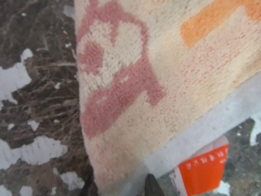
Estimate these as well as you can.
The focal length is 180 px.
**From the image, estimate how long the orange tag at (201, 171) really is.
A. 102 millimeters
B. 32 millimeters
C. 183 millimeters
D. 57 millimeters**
B

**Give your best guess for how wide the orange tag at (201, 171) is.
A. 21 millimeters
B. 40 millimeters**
A

